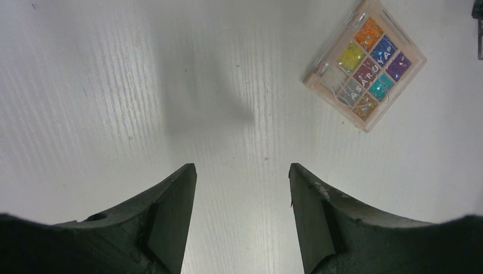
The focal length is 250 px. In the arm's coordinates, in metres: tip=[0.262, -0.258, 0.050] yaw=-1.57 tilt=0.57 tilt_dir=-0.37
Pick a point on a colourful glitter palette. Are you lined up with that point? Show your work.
Colourful glitter palette: at (368, 68)
Going straight down, the gripper lands at: (230, 144)
Offset right in the picture ≈ 0.103 m
Offset up in the picture ≈ 0.054 m
Picture right, in the arm's axes = (cos(yaw), sin(yaw)) = (cos(-1.57), sin(-1.57)) = (0.001, -1.000)
Picture up, in the arm's axes = (-sin(yaw), cos(yaw)) = (1.000, 0.001)
Move = offset right × picture right + offset up × picture up = 0.103 × (0.001, -1.000) + 0.054 × (1.000, 0.001) = (0.054, -0.103) m
New position = tip + move = (0.262, -0.258) + (0.054, -0.103) = (0.316, -0.361) m
Distance to move = √(0.054² + (-0.103)²) = 0.116 m
Lined up (within 0.02 m)? 0.116 ≥ 0.02, so no
